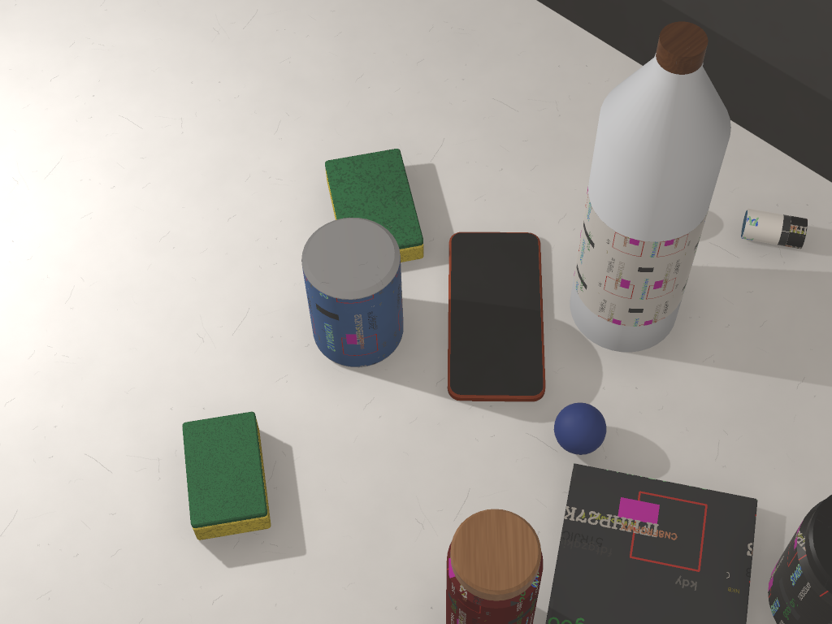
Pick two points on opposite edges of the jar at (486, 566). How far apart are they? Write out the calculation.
Real span ≈ 6.0 cm
Endpoints: (447, 566), (543, 566)
Span in the image = 543 − 447 = 96 px
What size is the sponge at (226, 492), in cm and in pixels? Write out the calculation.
Real span ≈ 9.0 cm
Endpoints: (217, 417), (232, 534)
Span in the image = √((232 − 217)² + (534 − 417)²) = 118 px
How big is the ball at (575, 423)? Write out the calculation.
Real span ≈ 3.9 cm
Endpoints: (562, 410), (598, 447)
Span in the image = √((598 − 562)² + (447 − 410)²) = 52 px
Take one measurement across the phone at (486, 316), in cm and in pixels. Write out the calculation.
Real span ≈ 7.7 cm
Endpoints: (448, 316), (543, 316)
Span in the image = 543 − 448 = 95 px
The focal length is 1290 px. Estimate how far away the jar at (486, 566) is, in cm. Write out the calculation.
Depth = focal length × real span ÷ span in the image = 1290 × 6.0 ÷ 96 = 80.6 cm
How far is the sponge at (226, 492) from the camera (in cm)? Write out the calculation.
Depth = focal length × real span ÷ span in the image = 1290 × 9.0 ÷ 118 = 98.4 cm
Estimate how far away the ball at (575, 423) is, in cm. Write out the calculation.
Depth = focal length × real span ÷ span in the image = 1290 × 3.9 ÷ 52 = 96.8 cm
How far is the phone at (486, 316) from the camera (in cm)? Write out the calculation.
Depth = focal length × real span ÷ span in the image = 1290 × 7.7 ÷ 95 = 104.6 cm
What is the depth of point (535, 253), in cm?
108.3
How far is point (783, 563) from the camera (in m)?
0.887
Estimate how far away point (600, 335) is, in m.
1.031
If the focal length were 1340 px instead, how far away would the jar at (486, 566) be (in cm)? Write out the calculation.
Depth = focal length × real span ÷ span in the image = 1340 × 6.0 ÷ 96 = 83.8 cm
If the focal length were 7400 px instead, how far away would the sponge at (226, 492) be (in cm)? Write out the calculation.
Depth = focal length × real span ÷ span in the image = 7400 × 9.0 ÷ 118 = 564.4 cm
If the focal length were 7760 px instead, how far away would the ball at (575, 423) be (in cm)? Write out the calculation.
Depth = focal length × real span ÷ span in the image = 7760 × 3.9 ÷ 52 = 582.0 cm
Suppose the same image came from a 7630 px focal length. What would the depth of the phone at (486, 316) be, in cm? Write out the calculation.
Depth = focal length × real span ÷ span in the image = 7630 × 7.7 ÷ 95 = 618.4 cm
